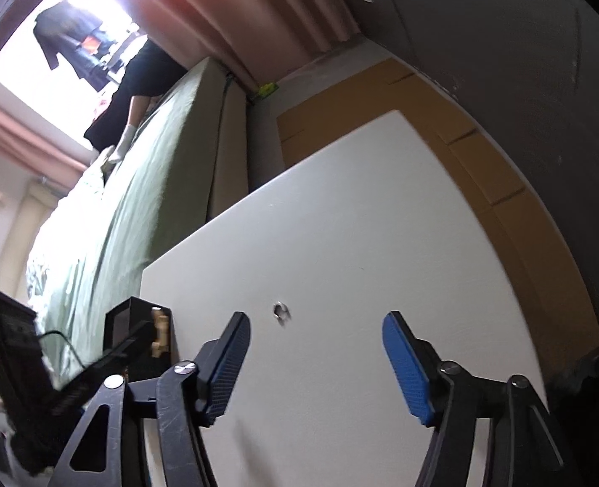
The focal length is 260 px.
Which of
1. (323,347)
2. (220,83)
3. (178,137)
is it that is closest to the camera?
(323,347)

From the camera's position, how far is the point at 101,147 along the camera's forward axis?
1376 mm

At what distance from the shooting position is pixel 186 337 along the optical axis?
0.252m

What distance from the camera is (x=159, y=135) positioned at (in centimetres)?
75.6

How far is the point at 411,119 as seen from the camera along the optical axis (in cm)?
74.4

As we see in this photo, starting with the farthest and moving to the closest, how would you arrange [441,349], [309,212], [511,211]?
[511,211] → [309,212] → [441,349]

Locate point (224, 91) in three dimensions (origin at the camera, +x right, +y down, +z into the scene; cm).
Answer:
(-37.0, -73.6, 106.5)

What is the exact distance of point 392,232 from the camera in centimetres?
17.3

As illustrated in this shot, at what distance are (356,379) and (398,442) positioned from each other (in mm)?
52

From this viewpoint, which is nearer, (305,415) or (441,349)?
(441,349)

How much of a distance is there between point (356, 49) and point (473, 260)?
1497mm

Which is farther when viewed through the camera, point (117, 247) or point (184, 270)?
point (117, 247)

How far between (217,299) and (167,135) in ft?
2.227

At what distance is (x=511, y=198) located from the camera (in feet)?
1.567

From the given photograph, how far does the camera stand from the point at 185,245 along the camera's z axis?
0.322 m

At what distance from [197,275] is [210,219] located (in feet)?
1.199

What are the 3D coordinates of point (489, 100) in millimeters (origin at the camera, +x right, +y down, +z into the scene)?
(492, -385, 467)

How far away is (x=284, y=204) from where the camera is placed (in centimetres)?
24.5

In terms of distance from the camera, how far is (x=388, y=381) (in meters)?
0.135

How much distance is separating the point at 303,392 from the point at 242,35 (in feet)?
5.017

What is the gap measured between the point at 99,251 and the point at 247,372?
2.648ft

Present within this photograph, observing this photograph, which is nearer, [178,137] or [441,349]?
[441,349]

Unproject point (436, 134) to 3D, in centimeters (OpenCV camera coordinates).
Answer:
(41.6, -33.9, 66.8)
